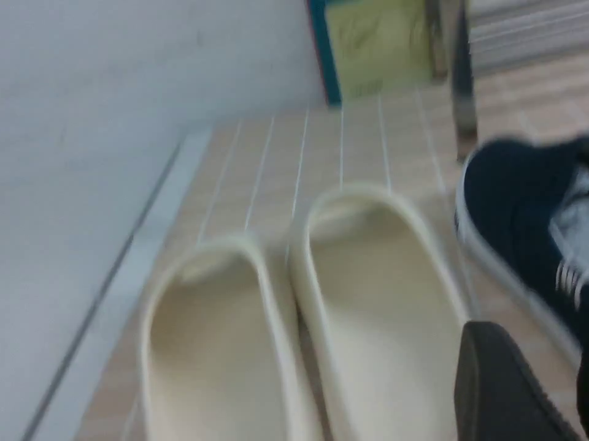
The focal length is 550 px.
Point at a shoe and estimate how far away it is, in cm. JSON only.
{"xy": [380, 297], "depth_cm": 39.2}
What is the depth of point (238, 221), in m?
0.584
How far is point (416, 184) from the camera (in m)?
0.554
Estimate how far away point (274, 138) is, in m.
0.759
